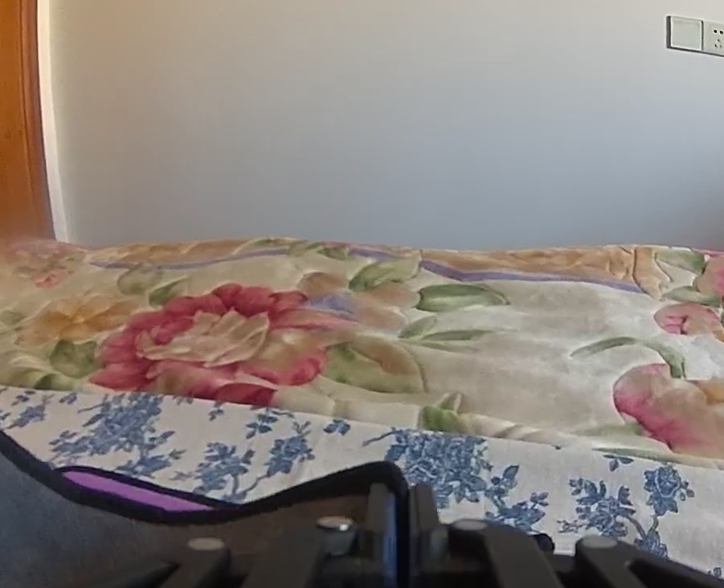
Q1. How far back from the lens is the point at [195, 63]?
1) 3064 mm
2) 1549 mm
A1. 2) 1549 mm

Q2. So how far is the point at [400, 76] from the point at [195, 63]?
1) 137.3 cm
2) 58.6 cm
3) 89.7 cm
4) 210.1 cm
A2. 2) 58.6 cm

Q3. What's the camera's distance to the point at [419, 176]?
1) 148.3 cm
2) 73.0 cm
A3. 1) 148.3 cm

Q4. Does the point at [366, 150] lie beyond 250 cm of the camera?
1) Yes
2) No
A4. 2) No

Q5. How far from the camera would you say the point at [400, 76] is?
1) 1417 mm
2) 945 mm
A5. 1) 1417 mm

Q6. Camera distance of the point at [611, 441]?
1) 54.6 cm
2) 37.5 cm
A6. 2) 37.5 cm

